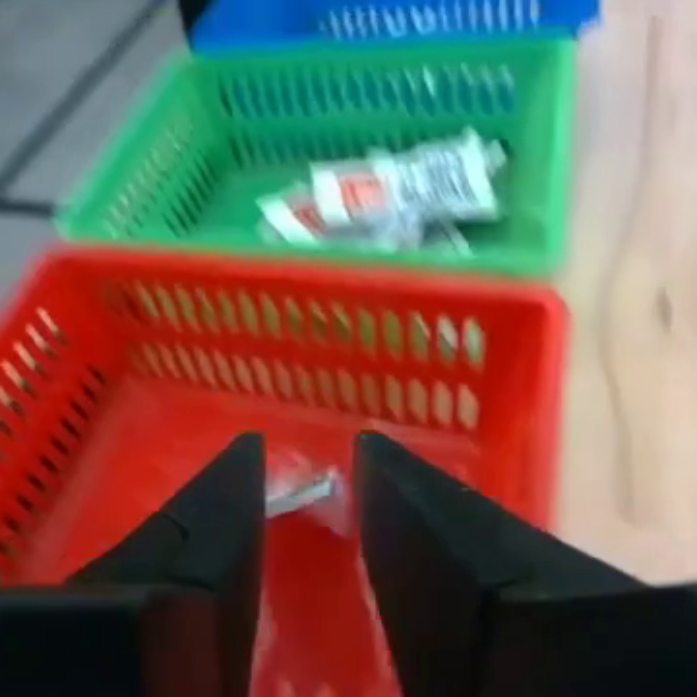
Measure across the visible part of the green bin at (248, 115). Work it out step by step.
True span ~ 15.2 cm
Edge pixels: (125, 129), (569, 158)
Span in the image = sqrt((569 - 125)**2 + (158 - 129)**2) = 445 px
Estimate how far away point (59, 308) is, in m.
0.20
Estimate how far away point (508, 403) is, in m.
0.16
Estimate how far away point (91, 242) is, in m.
0.20
